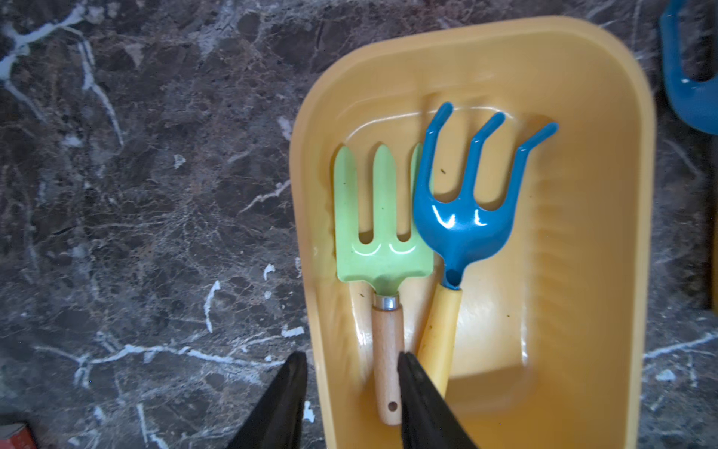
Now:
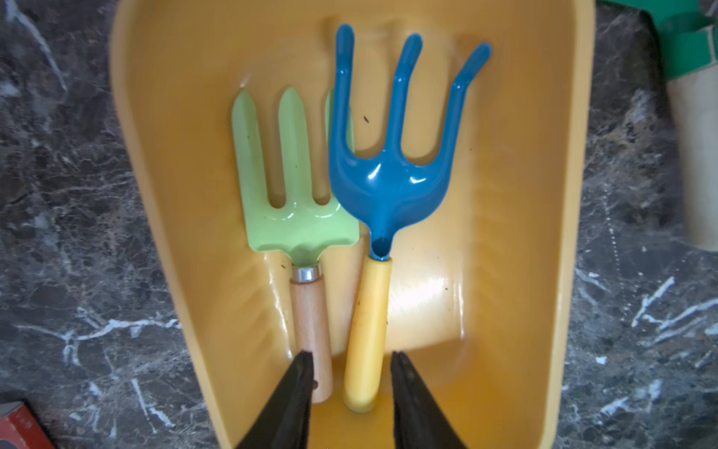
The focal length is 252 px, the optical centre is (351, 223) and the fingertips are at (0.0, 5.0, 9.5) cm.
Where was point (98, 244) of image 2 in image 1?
[127, 274]
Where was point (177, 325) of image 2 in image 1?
[189, 353]
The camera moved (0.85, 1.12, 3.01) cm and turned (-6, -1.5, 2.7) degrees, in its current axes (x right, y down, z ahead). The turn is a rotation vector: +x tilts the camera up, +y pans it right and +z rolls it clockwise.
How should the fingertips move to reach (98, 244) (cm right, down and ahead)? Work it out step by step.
Match in image 1: (127, 274)
Lens distortion: small
Without the rotation = (127, 274) rotated by (6, 1.5, -2.7) degrees = (144, 256)
Shift in x = 144 - 98 = 46 px
Pixels from centre = 144 - 351 = -207 px
Depth = (focal length * move right - pixels from centre * move ahead) / shift = (252 * 0.85 - (-207) * 3.01) / 46 = (214.2 - (-623.07)) / 46 = 837.27 / 46 = 18.2 cm
Right of the camera = (x - centre x) * depth / focal length = (98 - 351) * 18.2 / 252 = -18.3 cm
Down from the camera = (y - centre y) * depth / focal length = (244 - 223) * 18.2 / 252 = 1.5 cm
Offset = (right, down, depth) - fingertips = (-18.3, 1.5, 18.2) - (0.0, 5.0, 9.5) = (-18.3, -3.5, 8.7) cm
If I closed now, would that point be between the fingertips? no
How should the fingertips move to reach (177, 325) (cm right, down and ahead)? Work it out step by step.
Match in image 1: (189, 353)
Lens distortion: small
Without the rotation = (189, 353) rotated by (6, 1.5, -2.7) degrees = (211, 326)
Shift in x = 211 - 177 = 34 px
Pixels from centre = 211 - 351 = -140 px
Depth = (focal length * move right - pixels from centre * move ahead) / shift = (252 * 0.85 - (-140) * 3.01) / 34 = (214.2 - (-421.4)) / 34 = 635.6 / 34 = 18.7 cm
Right of the camera ~ -12.9 cm
Down from the camera ~ 7.1 cm
Offset = (right, down, depth) - fingertips = (-12.9, 7.1, 18.7) - (0.0, 5.0, 9.5) = (-12.9, 2.1, 9.2) cm
If I closed now, would that point be between the fingertips? no
